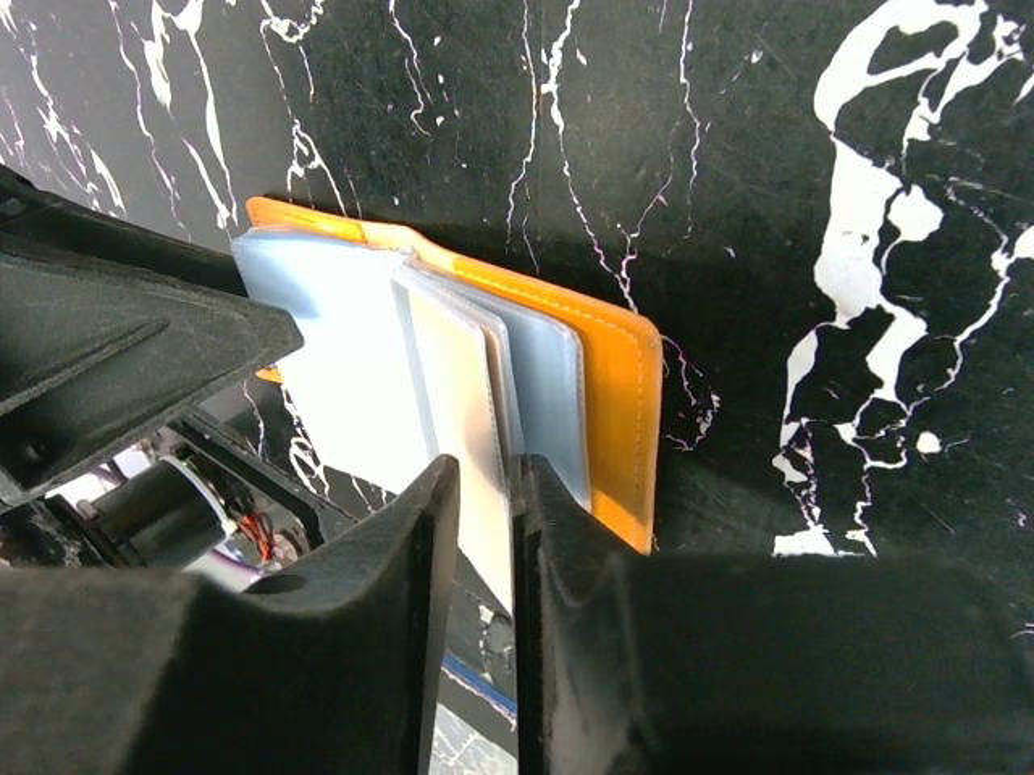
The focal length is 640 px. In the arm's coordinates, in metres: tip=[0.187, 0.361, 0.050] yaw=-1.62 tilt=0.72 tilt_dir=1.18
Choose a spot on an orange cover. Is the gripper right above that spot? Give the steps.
Orange cover: at (619, 338)
Spot straight below the gripper: (505, 447)
Offset right in the picture ≈ 0.022 m
Offset up in the picture ≈ 0.037 m
Picture right, in the arm's axes = (cos(yaw), sin(yaw)) = (cos(-1.62), sin(-1.62)) = (-0.049, -0.999)
Picture up, in the arm's axes = (-sin(yaw), cos(yaw)) = (0.999, -0.049)
Move = offset right × picture right + offset up × picture up = 0.022 × (-0.049, -0.999) + 0.037 × (0.999, -0.049) = (0.036, -0.024) m
New position = tip + move = (0.187, 0.361) + (0.036, -0.024) = (0.223, 0.337) m
Distance to move = √(0.036² + (-0.024)²) = 0.043 m
Lined up (within 0.02 m)? 0.043 ≥ 0.02, so no
